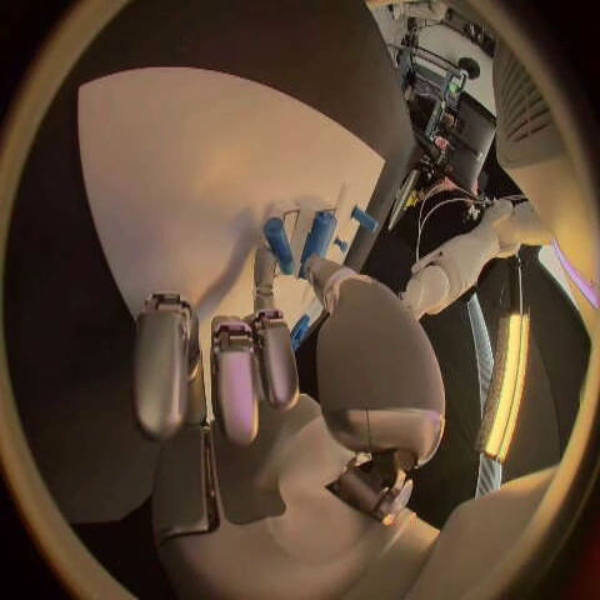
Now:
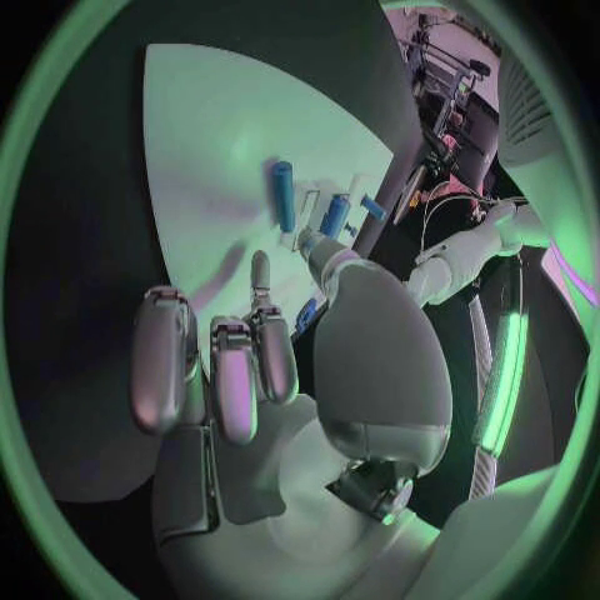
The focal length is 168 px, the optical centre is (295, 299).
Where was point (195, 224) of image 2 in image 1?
[160, 262]
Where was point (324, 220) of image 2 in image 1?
[307, 240]
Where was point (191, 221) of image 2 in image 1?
[156, 260]
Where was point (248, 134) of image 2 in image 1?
[210, 157]
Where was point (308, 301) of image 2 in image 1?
[300, 319]
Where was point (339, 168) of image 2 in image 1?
[324, 181]
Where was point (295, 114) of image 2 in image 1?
[267, 127]
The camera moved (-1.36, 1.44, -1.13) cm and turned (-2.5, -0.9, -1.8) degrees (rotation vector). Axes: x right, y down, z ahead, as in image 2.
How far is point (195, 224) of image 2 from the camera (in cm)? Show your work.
In image 1: (160, 262)
Lens distortion: too large to triangulate
Estimated depth: about 8.8 cm
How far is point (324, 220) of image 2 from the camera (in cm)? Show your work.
In image 1: (307, 240)
Lens distortion: too large to triangulate
Estimated depth: about 17.0 cm
